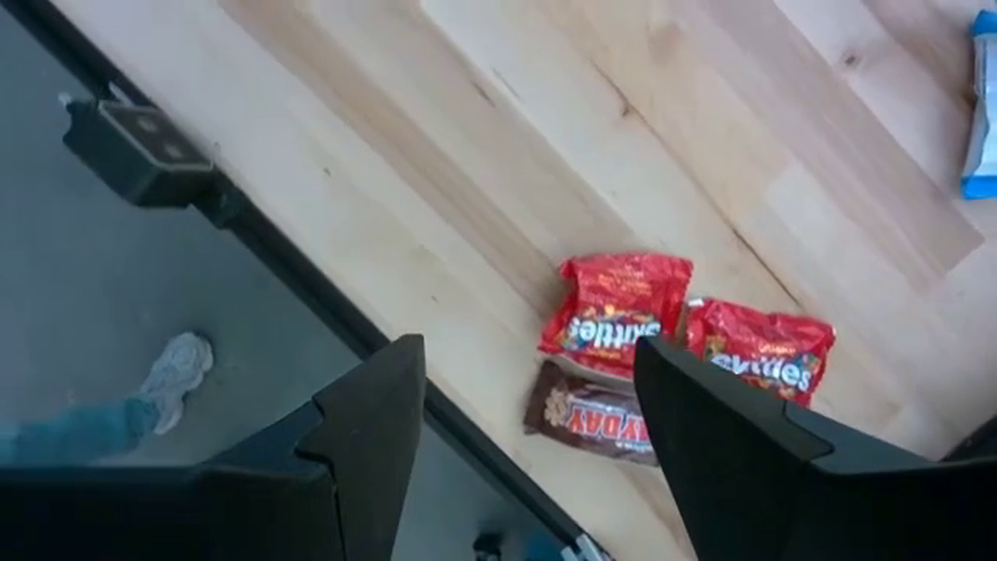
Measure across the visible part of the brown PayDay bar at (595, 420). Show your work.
True size ≈ 3.3 cm
Opposite edges: (587, 449), (606, 388)
Apparent size = √((606 - 587)² + (449 - 388)²) = 64 px
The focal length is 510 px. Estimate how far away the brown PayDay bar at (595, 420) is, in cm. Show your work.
Depth = focal length × true size / apparent size = 510 × 3.3 / 64 = 26.3 cm
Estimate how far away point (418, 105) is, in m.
0.27
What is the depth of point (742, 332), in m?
0.27
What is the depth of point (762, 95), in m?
0.27
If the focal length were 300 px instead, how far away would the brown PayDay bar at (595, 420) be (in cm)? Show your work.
Depth = focal length × true size / apparent size = 300 × 3.3 / 64 = 15.5 cm
